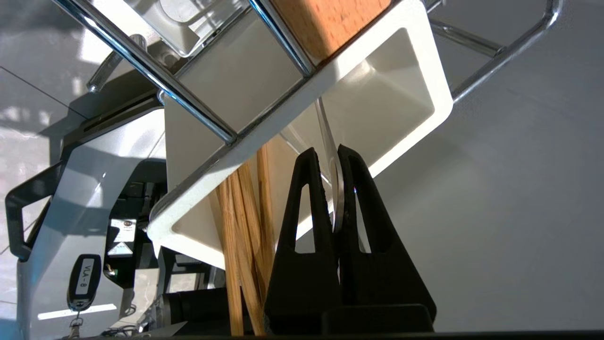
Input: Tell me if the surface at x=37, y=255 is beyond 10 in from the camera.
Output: yes
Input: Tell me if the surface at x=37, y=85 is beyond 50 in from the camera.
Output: no
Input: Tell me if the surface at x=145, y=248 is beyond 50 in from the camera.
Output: no
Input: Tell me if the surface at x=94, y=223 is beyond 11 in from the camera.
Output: yes
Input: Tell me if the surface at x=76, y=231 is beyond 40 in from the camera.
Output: no
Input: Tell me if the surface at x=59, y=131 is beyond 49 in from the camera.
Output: no
